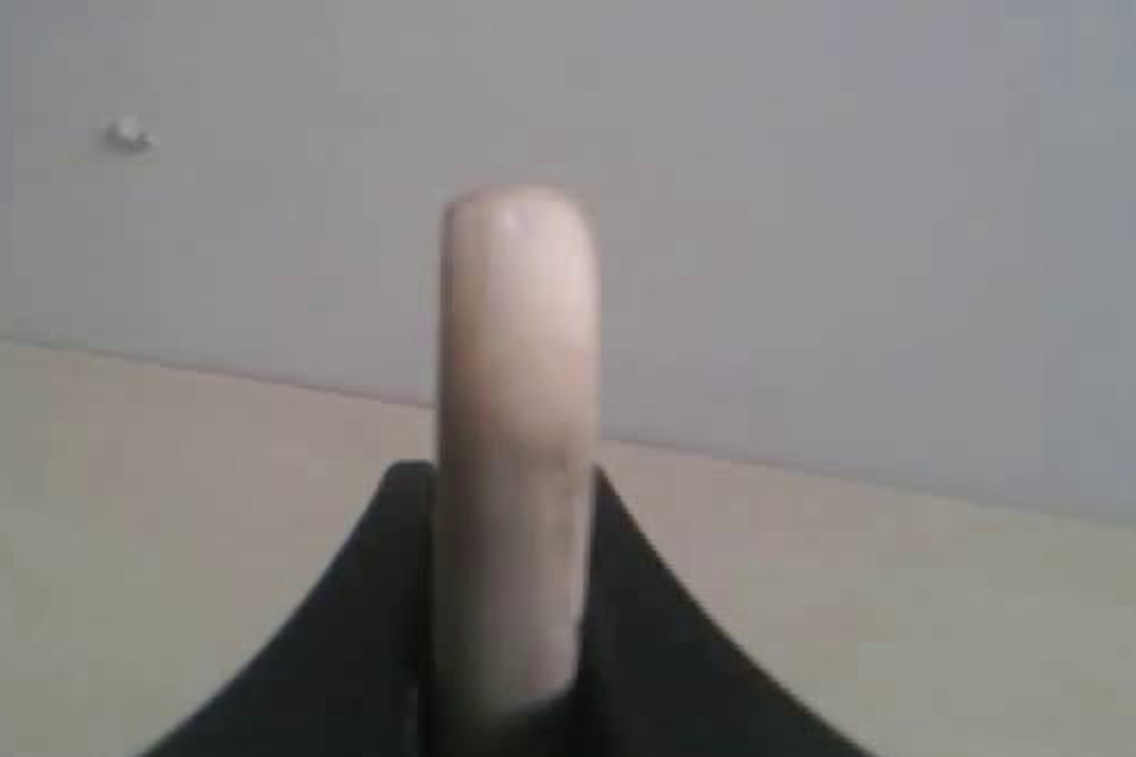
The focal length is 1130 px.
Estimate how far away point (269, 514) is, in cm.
46.3
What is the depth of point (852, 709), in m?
0.366
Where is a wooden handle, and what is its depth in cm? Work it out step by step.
Position in the image: (519, 276)
Opposite edges: (437, 505), (591, 509)
Apparent span = √((591 − 437)² + (509 − 505)²) = 154 px
Real span ≈ 1.2 cm
Distance = focal length × real span ÷ apparent span = 1130 × 1.2 ÷ 154 = 8.8 cm
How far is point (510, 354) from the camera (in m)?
0.080
